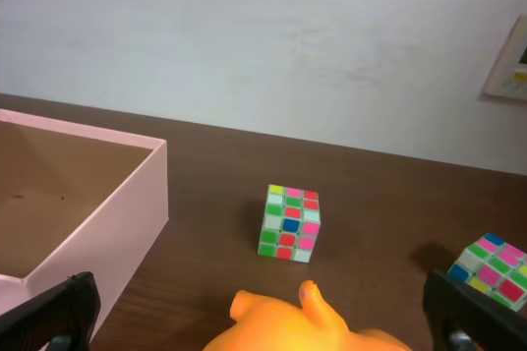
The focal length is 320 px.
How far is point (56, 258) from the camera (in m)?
0.180
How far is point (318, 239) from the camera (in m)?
0.376
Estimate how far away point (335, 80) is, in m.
0.565
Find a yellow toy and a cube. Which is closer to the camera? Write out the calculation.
Yellow toy: pixel (276, 326), depth ≈ 20.4 cm
Cube: pixel (291, 222), depth ≈ 31.5 cm
Compare the depths: 20.4 < 31.5
Closer: yellow toy
